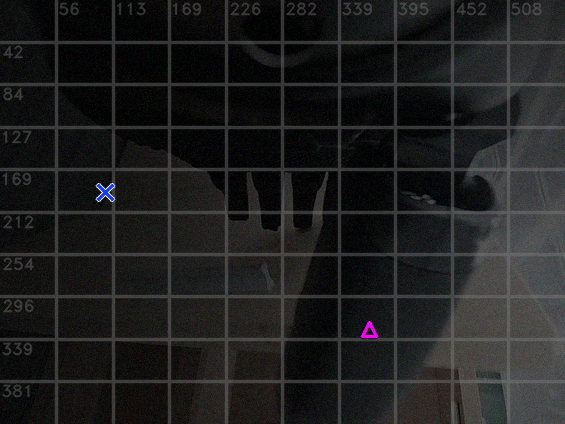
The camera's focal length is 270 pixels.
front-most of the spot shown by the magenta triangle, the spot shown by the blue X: The spot shown by the magenta triangle
